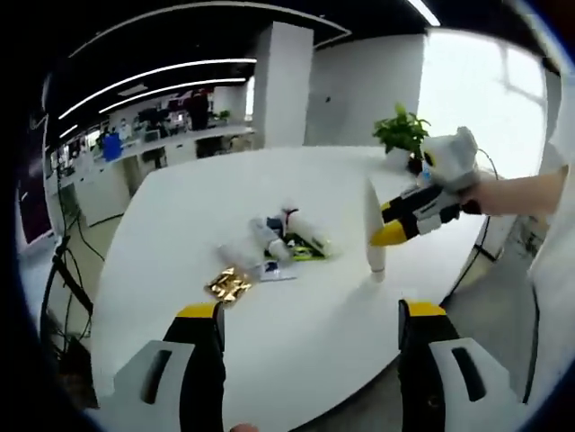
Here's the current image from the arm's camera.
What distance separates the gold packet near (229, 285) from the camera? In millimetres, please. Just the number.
282
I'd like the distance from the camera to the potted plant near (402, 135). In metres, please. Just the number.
0.853
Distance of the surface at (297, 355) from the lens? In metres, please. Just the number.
0.200
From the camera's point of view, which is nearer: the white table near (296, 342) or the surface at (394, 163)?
white table near (296, 342)
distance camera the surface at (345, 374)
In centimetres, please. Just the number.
17.8
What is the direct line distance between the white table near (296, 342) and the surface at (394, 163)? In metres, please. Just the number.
1.034
